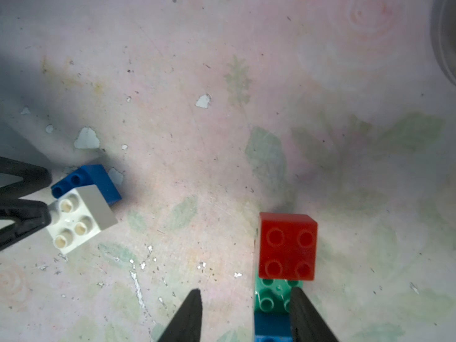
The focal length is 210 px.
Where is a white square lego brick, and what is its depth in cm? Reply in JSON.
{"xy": [82, 215], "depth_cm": 14.1}
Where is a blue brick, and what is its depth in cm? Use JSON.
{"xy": [90, 174], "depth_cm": 15.8}
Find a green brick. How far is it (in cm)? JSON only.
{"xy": [272, 290], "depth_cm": 13.8}
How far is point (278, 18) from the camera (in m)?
0.164
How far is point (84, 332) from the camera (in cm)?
18.7
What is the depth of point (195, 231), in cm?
17.8
